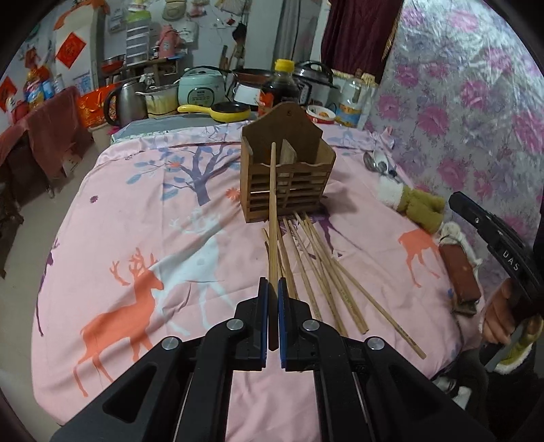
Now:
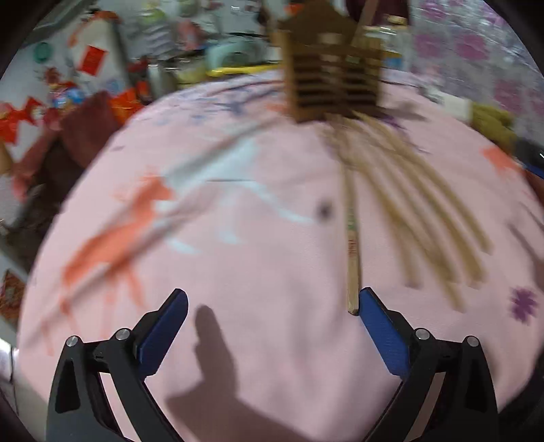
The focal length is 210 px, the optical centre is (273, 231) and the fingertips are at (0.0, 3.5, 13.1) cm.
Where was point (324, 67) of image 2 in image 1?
[275, 182]
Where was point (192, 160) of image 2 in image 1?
[172, 257]
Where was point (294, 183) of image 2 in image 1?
[242, 286]
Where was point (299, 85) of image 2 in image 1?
[251, 196]
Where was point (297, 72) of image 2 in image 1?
[252, 187]
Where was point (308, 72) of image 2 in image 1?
[261, 186]
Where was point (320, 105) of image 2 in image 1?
[268, 208]
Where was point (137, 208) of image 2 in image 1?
[138, 293]
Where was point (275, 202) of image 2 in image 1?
[230, 301]
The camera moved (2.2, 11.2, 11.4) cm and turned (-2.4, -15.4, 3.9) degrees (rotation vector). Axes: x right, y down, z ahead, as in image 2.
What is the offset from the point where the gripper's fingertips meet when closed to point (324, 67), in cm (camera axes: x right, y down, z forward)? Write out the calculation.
In image 1: (275, 182)
Lens distortion: too large to triangulate
Depth by eye ≈ 20.2 cm
Right of the camera ≈ 6.6 cm
Down from the camera ≈ -21.1 cm
Offset = (right, down, depth) − fingertips = (6.6, -21.1, 20.2) − (0.0, 3.5, 13.1) = (6.6, -24.6, 7.1) cm
Between the fingers? no
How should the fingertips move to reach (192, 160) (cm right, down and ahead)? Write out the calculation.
In image 1: (172, 257)
Lens distortion: too large to triangulate
Depth by eye ≈ 21.4 cm
Right of the camera ≈ -9.0 cm
Down from the camera ≈ -8.0 cm
Offset = (right, down, depth) − fingertips = (-9.0, -8.0, 21.4) − (0.0, 3.5, 13.1) = (-9.0, -11.5, 8.3) cm
Between the fingers? no
